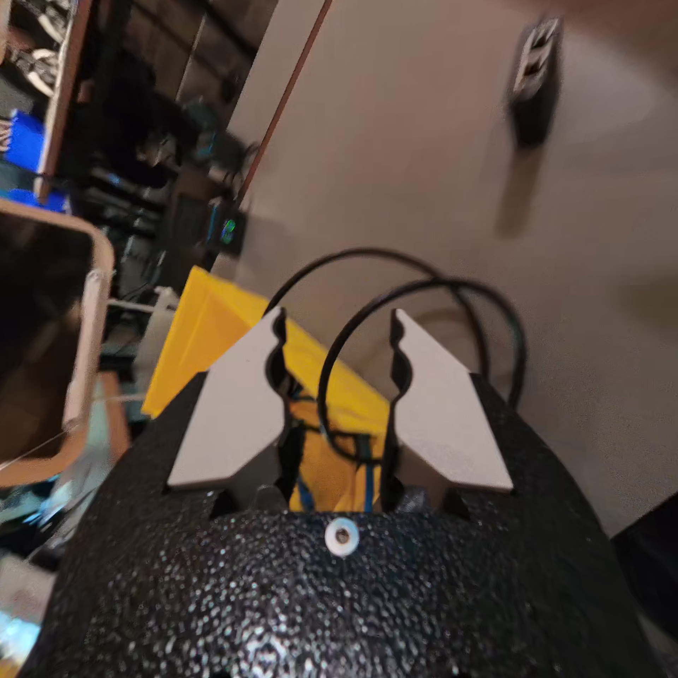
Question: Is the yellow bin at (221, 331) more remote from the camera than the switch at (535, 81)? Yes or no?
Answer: yes

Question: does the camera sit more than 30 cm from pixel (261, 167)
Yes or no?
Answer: yes

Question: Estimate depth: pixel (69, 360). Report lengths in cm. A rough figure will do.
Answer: ~36 cm

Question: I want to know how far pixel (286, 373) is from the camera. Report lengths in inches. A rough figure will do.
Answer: ~4 in

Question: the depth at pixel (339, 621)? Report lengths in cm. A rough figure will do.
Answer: ~4 cm

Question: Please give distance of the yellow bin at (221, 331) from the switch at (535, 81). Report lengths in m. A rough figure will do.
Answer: ~0.39 m

